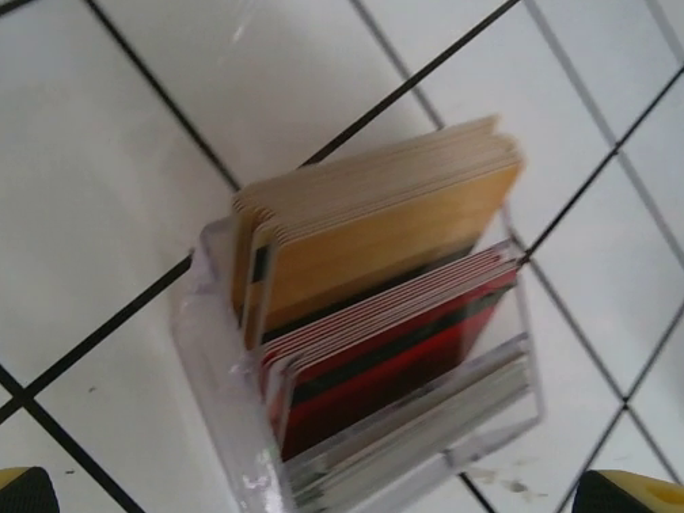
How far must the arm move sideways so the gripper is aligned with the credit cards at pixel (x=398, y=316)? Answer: 0.9 inches to the right
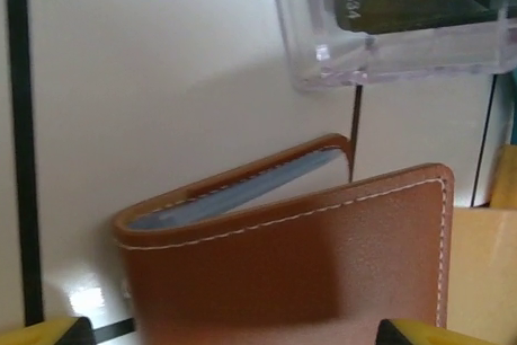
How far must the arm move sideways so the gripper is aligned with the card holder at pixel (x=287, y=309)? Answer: 0.4 inches to the right
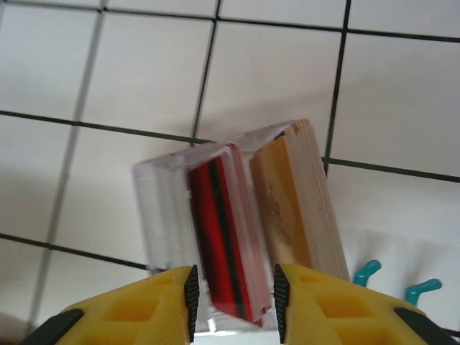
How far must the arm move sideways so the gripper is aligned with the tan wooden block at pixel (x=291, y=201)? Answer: 1.0 inches to the right
